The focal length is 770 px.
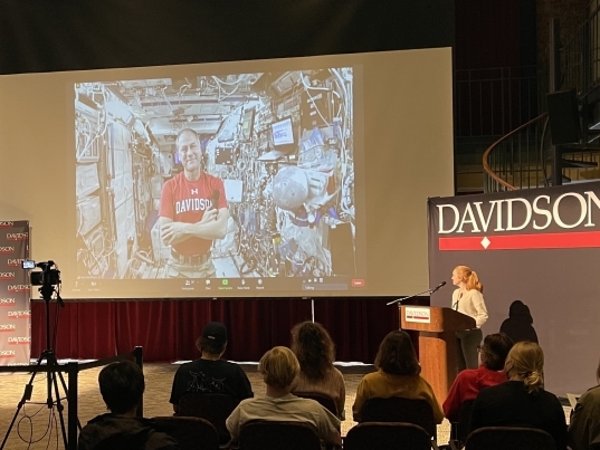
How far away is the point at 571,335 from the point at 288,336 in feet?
15.8

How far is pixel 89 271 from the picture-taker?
8911mm

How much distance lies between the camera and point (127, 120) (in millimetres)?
8909

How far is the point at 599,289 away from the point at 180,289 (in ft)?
14.3

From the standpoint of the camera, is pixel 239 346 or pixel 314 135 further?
pixel 239 346

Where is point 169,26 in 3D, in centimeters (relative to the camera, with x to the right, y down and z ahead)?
(-162, -246, 944)

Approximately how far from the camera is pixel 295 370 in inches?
150

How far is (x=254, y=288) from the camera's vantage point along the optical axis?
8.70 meters

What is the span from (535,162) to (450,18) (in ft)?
7.24

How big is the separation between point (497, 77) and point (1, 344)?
7736mm

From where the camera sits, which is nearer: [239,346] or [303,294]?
[303,294]

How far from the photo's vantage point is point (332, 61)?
874 cm

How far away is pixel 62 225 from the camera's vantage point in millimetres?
9019

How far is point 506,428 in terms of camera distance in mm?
3435

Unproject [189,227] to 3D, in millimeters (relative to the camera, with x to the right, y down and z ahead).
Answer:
(-1273, 25, 8745)

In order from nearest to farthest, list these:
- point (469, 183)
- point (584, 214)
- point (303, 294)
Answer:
point (584, 214) < point (303, 294) < point (469, 183)

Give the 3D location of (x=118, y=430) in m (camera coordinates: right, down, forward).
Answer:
(-0.70, 0.80, 2.90)

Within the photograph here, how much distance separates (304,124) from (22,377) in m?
5.10

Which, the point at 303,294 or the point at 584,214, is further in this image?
the point at 303,294

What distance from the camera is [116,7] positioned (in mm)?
9467

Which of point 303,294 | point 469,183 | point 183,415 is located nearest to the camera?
point 183,415

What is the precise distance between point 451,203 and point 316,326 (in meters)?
3.96

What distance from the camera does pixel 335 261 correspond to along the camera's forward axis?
8.63 m
